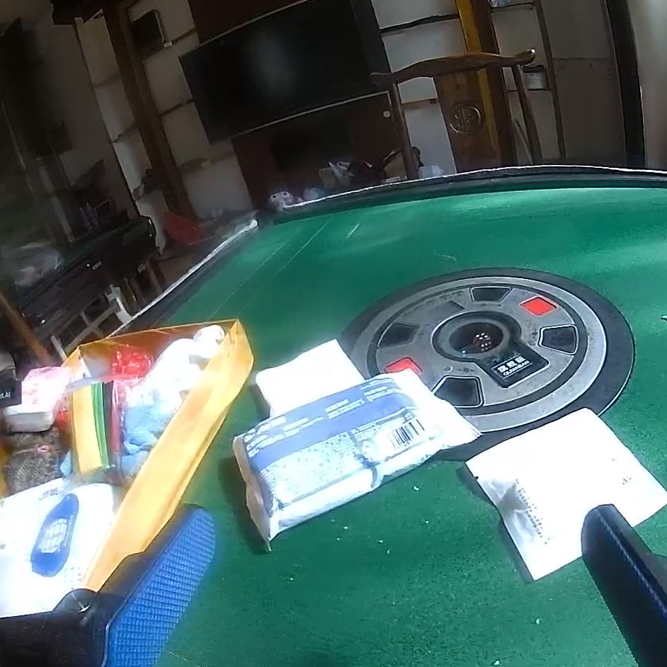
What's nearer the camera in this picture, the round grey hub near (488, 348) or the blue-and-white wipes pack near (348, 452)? the blue-and-white wipes pack
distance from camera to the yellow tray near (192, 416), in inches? 11 in
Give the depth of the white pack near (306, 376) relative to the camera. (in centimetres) 31 cm
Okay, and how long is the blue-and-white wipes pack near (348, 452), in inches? 5 in
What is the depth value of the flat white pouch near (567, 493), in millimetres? 192 mm
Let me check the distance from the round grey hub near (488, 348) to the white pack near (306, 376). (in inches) 5 in
